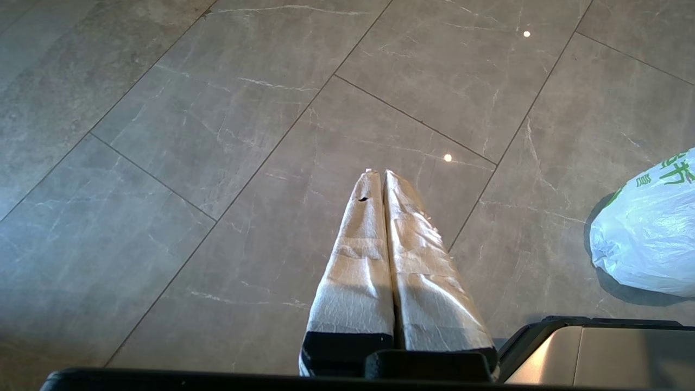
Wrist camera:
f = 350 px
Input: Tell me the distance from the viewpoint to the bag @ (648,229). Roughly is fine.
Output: 0.55 m
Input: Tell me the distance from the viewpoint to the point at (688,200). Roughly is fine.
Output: 0.50 m
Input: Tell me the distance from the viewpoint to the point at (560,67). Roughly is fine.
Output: 0.81 m
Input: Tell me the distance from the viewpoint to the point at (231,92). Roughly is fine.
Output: 0.81 m
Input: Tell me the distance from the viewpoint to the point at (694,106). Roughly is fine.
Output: 0.77 m
